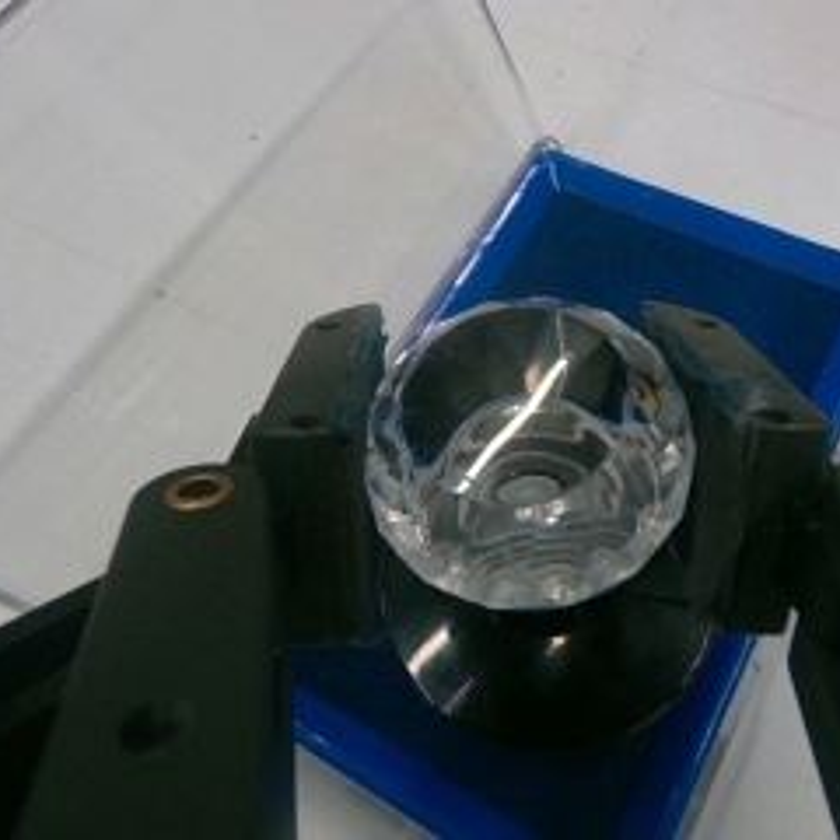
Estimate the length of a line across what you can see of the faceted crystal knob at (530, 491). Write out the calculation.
True size ≈ 4.0 cm
Edge pixels: (530, 302), (530, 607)
Size in the image = 607 - 302 = 305 px
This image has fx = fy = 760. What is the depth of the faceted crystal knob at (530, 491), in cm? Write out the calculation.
Distance from the camera = focal length · true size / size in the image = 760 · 4.0 / 305 = 10.0 cm
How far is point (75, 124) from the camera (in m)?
0.22
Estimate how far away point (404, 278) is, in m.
0.18
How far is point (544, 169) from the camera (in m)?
0.17
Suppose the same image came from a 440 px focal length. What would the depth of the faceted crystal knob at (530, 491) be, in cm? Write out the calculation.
Distance from the camera = focal length · true size / size in the image = 440 · 4.0 / 305 = 5.8 cm
